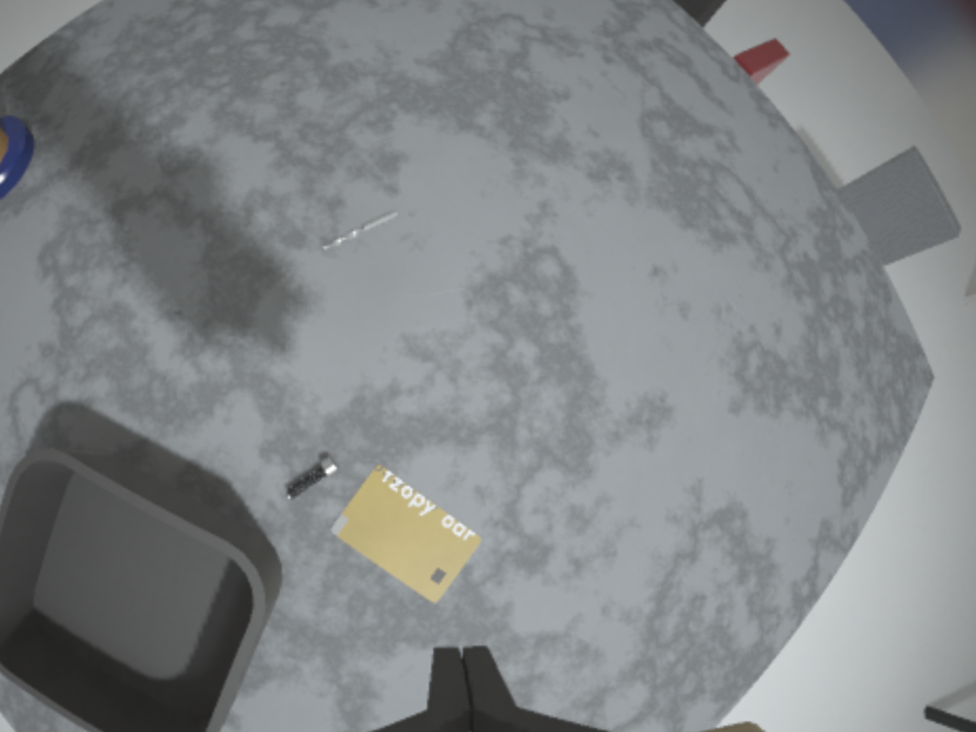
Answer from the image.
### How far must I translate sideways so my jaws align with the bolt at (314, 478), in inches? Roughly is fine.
3 to the left

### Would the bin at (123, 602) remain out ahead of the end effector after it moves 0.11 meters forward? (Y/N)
Y

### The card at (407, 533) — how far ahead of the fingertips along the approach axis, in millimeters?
224

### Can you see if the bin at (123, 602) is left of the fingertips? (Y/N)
Y

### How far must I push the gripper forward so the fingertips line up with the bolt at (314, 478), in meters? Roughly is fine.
0.21

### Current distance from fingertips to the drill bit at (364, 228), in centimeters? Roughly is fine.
31

